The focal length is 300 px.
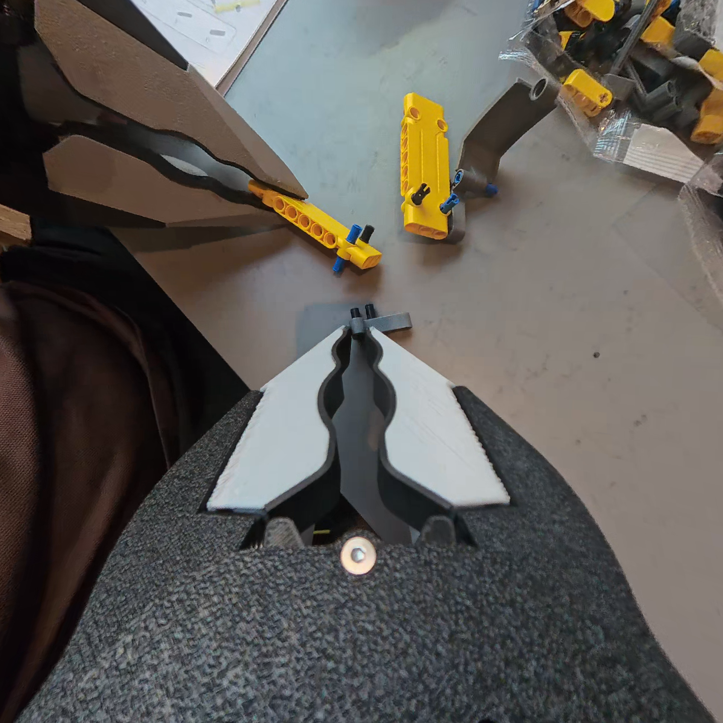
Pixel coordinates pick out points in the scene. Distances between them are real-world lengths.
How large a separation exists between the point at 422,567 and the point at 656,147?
214mm

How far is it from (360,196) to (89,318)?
25.5 cm

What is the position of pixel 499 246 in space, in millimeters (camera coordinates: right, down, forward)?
(73, -61, 160)

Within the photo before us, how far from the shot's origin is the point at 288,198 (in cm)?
15.3

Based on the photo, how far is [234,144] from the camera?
0.432ft

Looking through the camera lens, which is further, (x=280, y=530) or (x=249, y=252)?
(x=249, y=252)

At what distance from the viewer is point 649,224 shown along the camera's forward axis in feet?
0.499

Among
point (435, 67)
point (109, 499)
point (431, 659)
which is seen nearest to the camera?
point (431, 659)

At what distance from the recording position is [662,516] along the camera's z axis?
0.477 feet

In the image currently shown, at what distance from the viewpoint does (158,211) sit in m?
0.140

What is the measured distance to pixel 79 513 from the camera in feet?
0.596

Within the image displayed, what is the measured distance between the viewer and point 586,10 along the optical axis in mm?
146

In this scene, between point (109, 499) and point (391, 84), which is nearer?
point (391, 84)

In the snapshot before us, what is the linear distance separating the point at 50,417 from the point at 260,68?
0.805ft

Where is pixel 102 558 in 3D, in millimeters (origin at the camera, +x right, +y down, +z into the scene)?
(-162, 123, 190)

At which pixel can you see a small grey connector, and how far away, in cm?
(385,321), 15.6 cm

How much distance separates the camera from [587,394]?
15.2cm

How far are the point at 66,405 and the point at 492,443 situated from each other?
0.254 m
